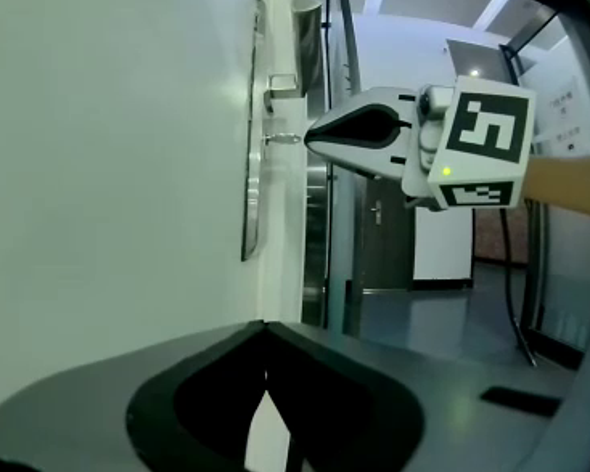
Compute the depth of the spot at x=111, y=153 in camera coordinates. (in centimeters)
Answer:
6.7 cm.
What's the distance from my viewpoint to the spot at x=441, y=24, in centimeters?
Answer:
327.3 cm.
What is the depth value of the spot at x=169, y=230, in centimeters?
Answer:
11.2 cm.
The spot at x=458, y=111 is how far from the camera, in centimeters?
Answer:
15.4 cm.
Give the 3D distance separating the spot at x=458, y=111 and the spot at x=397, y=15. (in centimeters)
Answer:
527.4 cm.
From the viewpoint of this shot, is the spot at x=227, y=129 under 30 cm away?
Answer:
Yes.
